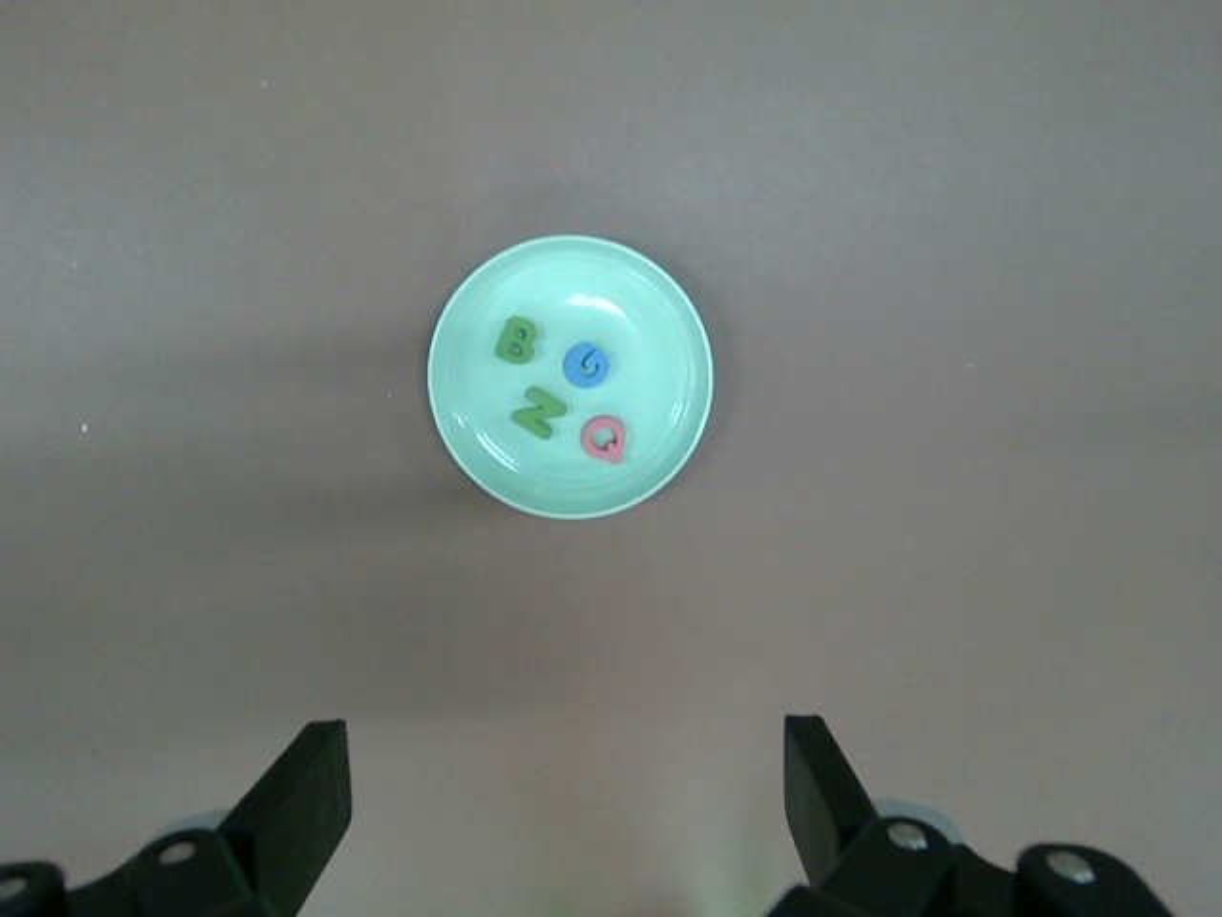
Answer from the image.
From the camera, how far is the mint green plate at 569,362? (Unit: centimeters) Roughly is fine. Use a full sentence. The camera is separated from the mint green plate at 569,362 by 53 centimeters.
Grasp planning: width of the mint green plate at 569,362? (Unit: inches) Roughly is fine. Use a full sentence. The width across the mint green plate at 569,362 works out to 8 inches.
